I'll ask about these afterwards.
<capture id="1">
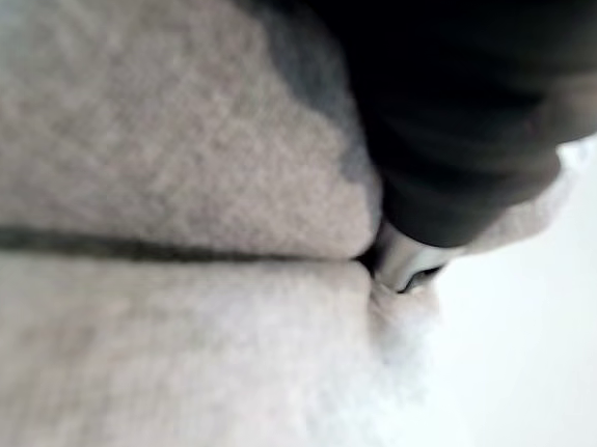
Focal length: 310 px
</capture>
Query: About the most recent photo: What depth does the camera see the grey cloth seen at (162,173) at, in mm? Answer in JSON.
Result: {"answer_mm": 57}
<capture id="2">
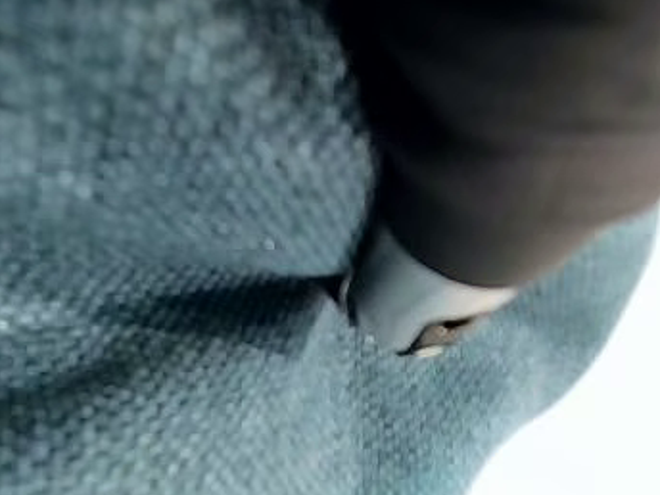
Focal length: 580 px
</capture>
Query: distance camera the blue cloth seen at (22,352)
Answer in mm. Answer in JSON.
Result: {"answer_mm": 69}
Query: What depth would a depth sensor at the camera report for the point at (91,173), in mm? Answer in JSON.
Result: {"answer_mm": 66}
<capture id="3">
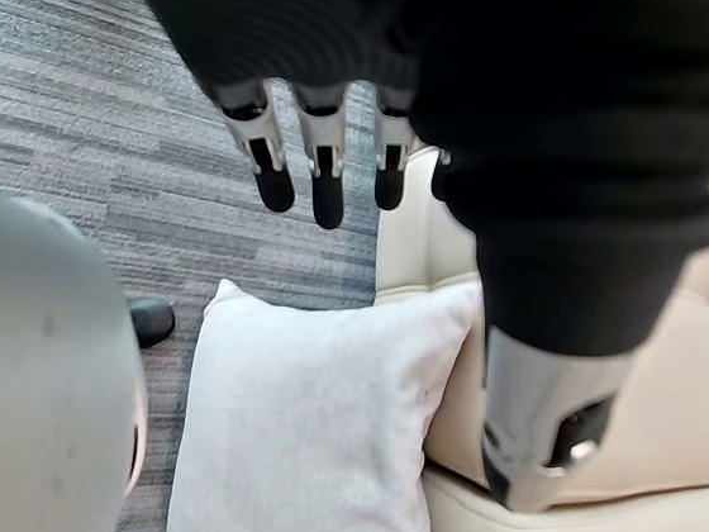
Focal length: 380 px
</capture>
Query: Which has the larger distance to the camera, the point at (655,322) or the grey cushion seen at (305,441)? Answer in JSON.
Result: {"answer": "grey cushion seen at (305,441)"}
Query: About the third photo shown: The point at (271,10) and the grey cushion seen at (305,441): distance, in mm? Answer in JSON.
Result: {"answer_mm": 330}
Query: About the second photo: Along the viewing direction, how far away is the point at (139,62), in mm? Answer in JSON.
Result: {"answer_mm": 61}
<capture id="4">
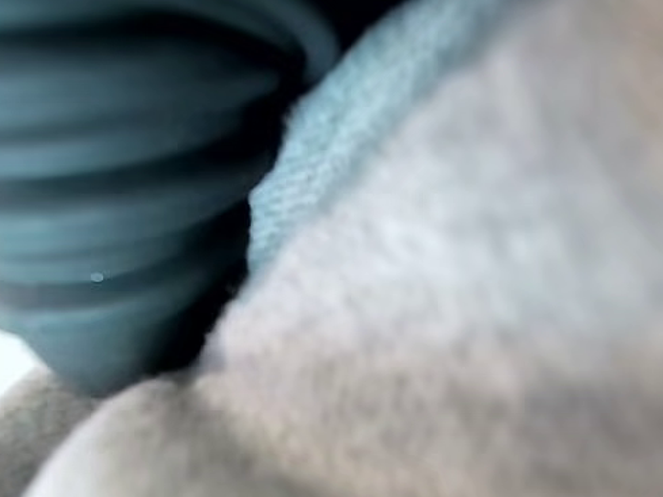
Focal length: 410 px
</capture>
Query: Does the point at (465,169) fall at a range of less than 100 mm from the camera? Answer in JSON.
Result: {"answer": true}
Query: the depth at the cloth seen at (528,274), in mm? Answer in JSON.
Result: {"answer_mm": 48}
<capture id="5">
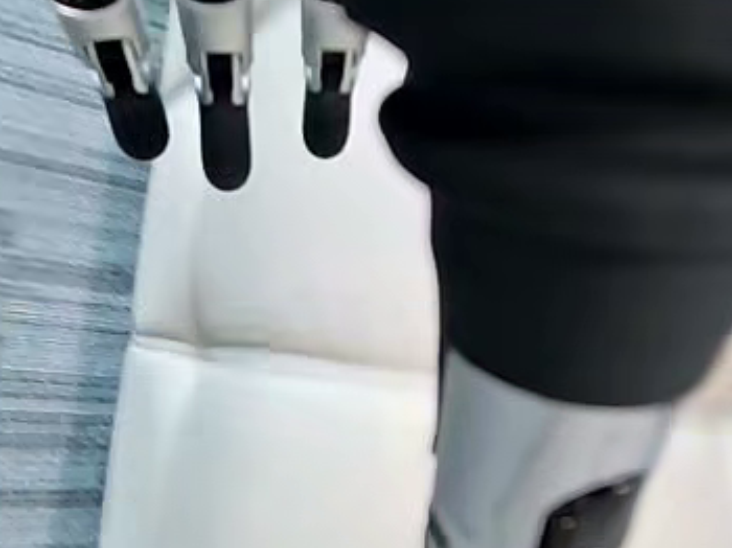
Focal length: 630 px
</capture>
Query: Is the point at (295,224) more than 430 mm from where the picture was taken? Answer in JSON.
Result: {"answer": false}
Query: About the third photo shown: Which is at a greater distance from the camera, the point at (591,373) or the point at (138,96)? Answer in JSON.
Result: {"answer": "point at (138,96)"}
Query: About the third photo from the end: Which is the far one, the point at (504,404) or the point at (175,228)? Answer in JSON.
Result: {"answer": "point at (175,228)"}
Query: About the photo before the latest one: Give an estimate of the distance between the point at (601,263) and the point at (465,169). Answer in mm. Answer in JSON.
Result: {"answer_mm": 25}
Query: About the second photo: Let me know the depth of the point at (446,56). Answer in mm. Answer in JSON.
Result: {"answer_mm": 61}
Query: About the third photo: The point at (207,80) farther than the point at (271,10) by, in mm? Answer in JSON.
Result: {"answer_mm": 24}
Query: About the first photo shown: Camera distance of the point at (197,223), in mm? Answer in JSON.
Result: {"answer_mm": 63}
